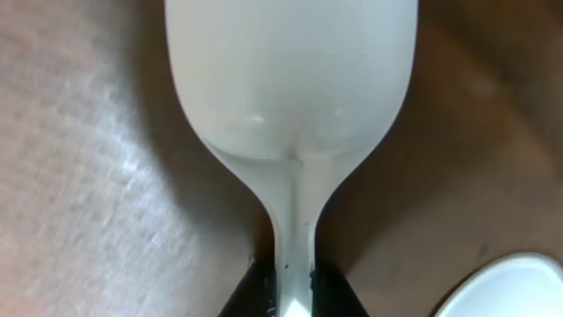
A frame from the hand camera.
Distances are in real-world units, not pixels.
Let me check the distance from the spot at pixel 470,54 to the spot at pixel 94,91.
6.4 centimeters
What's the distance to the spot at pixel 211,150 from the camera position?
8.0 centimeters
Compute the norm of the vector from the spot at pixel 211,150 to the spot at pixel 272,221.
1.9 centimeters
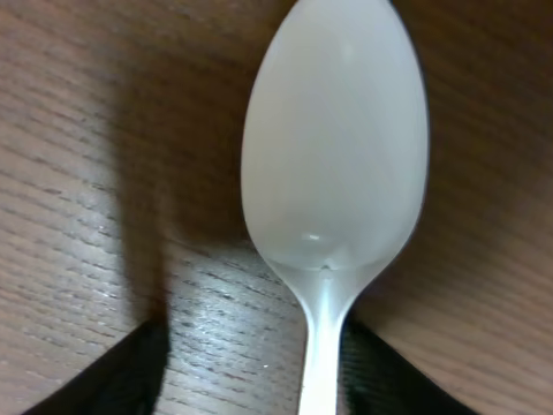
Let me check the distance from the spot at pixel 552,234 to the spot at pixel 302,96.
7.0 centimeters
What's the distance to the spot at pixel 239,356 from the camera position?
9.9 centimeters
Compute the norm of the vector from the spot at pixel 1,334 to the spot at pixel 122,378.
4.8 centimeters
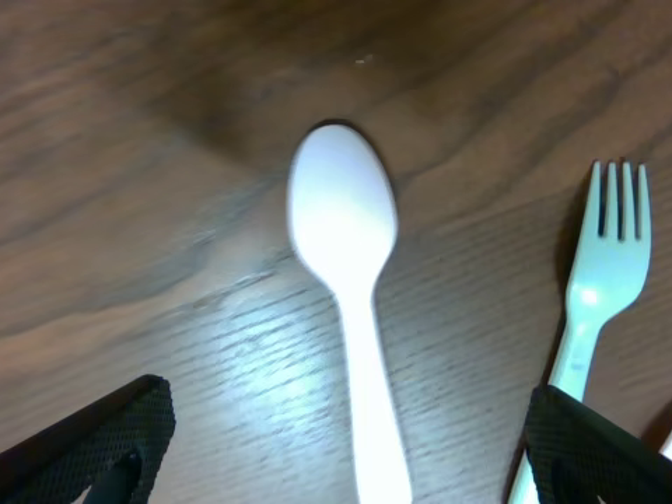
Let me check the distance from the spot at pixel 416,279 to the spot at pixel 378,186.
3.7 centimeters
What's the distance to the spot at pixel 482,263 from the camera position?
15.8 centimeters
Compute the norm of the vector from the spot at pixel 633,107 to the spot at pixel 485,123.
4.8 centimeters
